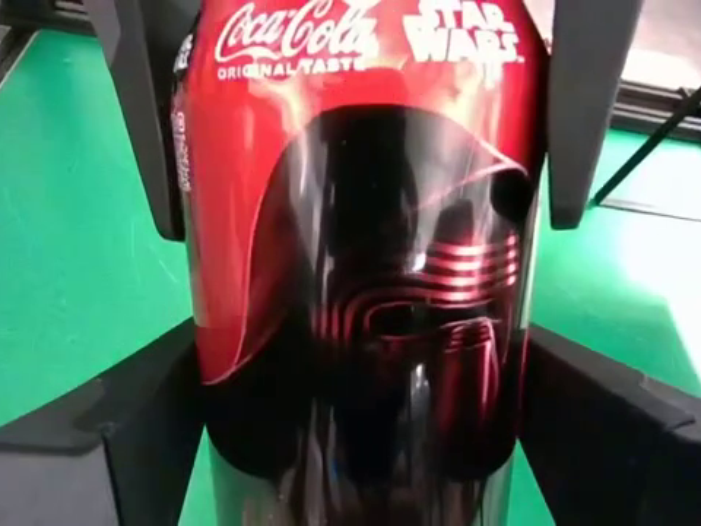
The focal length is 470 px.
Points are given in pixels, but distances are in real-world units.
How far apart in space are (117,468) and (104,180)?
0.317 meters

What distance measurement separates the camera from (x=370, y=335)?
0.070m

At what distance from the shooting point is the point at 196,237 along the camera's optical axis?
76mm

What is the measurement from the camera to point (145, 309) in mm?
283

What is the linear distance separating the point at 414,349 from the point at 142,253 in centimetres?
27.6

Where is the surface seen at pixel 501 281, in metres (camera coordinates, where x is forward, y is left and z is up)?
(0.073, -0.023, -0.003)

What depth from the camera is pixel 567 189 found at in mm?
71

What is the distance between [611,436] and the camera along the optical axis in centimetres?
7.2

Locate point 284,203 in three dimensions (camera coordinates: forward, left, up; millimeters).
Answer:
(66, 9, 8)

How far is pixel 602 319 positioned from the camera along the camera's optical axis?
0.365 meters

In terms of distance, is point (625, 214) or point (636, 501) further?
point (625, 214)

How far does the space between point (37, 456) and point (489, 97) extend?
0.069m

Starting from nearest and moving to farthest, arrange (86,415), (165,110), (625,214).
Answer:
(86,415)
(165,110)
(625,214)

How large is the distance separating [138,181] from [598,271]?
365 millimetres

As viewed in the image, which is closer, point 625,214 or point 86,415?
point 86,415

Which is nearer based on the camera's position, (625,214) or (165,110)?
(165,110)

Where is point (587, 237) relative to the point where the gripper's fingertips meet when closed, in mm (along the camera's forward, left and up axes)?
(304, -197, 39)

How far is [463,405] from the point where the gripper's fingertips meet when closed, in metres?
0.037

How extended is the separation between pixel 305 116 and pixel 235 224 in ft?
0.062

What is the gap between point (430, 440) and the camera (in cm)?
7.5

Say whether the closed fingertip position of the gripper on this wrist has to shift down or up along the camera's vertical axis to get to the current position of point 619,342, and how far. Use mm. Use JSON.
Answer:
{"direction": "down", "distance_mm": 40}

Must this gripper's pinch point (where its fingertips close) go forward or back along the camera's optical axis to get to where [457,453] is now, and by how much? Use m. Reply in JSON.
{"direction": "back", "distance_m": 0.032}

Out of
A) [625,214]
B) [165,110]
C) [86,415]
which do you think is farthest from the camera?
[625,214]

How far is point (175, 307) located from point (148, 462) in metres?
0.232

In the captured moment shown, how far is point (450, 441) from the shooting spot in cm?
7.6

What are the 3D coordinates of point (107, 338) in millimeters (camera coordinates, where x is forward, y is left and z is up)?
(267, 142, -44)

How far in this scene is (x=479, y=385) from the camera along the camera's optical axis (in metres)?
0.076
